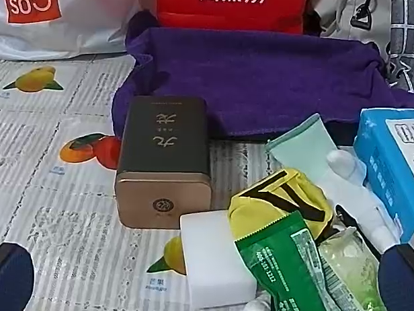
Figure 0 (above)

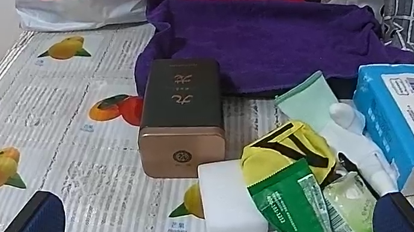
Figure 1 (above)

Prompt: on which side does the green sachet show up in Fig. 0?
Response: right

